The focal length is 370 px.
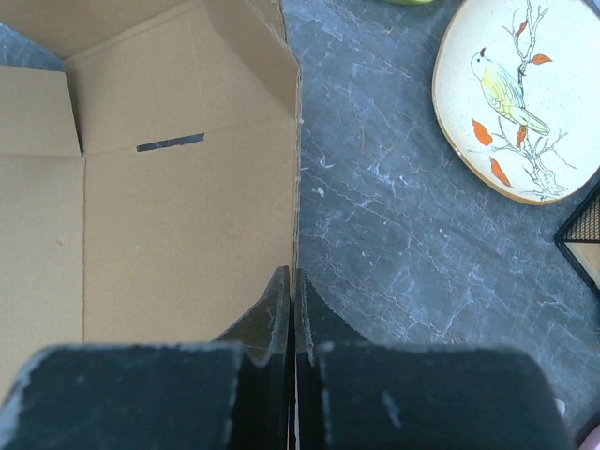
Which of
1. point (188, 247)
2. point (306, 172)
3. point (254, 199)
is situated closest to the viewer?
point (254, 199)

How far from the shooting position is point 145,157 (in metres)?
0.224

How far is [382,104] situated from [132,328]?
260mm

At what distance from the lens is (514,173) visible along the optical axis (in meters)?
0.331

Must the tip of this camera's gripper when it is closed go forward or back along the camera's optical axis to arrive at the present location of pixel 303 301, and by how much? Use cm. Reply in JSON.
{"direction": "back", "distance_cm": 4.3}

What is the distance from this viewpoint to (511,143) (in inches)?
13.15

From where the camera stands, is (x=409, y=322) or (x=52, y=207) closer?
(x=52, y=207)

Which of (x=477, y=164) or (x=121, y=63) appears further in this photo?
(x=477, y=164)

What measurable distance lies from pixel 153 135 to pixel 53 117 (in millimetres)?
77

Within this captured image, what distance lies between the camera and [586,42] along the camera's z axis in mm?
344

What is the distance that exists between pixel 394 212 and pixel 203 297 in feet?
0.599

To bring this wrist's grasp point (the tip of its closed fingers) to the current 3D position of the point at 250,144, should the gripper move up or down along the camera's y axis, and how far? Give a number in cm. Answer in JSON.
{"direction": "up", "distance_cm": 6.1}

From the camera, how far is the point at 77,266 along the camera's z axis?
0.258 m

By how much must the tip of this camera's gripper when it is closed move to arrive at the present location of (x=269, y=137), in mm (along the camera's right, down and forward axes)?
(-12, -63, 26)

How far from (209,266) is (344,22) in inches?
9.31

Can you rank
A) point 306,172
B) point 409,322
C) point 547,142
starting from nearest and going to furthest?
1. point 306,172
2. point 409,322
3. point 547,142

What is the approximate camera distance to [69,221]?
255mm

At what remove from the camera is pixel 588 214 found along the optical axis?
1.144 feet

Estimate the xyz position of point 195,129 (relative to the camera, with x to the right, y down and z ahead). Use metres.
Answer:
(-0.056, -0.053, 0.201)

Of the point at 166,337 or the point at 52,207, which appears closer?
the point at 166,337

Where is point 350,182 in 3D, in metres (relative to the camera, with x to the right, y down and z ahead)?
(0.043, -0.036, 0.307)

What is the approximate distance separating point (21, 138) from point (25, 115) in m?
0.015

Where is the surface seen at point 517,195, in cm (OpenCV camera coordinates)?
(19.0, -2.6, 31.5)

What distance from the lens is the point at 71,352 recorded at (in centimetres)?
3.4

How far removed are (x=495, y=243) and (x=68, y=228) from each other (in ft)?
1.171

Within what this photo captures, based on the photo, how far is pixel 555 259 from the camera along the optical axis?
0.358 metres

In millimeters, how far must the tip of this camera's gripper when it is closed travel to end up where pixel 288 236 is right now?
29
